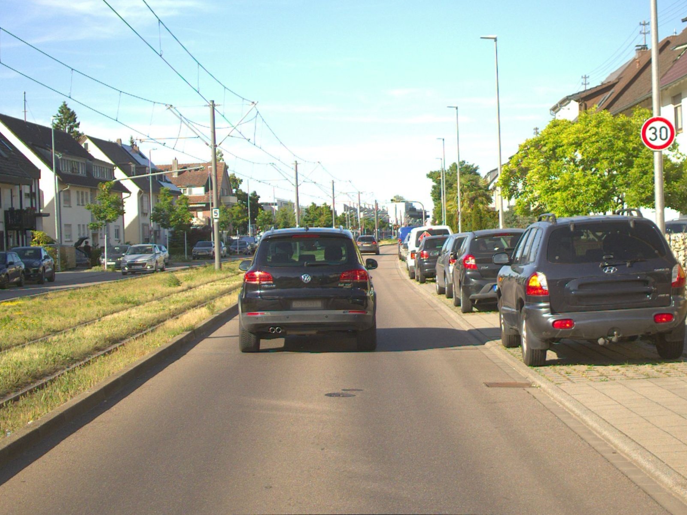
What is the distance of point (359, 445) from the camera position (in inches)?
441

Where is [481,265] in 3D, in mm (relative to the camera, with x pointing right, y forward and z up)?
(2517, 26807, -139)

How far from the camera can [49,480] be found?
9.43 meters

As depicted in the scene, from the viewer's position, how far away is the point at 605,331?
15.8 m

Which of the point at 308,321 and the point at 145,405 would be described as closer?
the point at 145,405

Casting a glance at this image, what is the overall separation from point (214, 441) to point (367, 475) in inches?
76.6

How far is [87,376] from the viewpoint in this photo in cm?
1570

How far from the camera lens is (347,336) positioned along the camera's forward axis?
19.3 metres

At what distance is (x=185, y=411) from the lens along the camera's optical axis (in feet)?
44.0

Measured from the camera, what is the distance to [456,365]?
1778 centimetres

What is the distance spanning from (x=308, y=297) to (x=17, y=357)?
376 cm

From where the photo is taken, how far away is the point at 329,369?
17.3m

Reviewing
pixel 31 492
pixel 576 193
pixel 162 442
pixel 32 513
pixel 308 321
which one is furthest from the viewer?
pixel 576 193

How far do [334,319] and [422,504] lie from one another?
989 cm

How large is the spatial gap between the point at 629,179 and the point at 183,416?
33.8 m

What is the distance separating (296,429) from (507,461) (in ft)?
7.33

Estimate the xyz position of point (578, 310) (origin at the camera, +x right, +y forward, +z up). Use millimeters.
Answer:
(2548, 15938, -577)

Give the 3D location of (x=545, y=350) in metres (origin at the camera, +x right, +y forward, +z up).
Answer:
(2.24, 16.32, -1.03)

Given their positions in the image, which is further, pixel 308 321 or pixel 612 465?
pixel 308 321

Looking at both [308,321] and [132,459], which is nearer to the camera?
[132,459]

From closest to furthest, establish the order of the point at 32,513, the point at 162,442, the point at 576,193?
the point at 32,513 < the point at 162,442 < the point at 576,193

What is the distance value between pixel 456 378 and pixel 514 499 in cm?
733

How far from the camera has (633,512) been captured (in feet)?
27.9
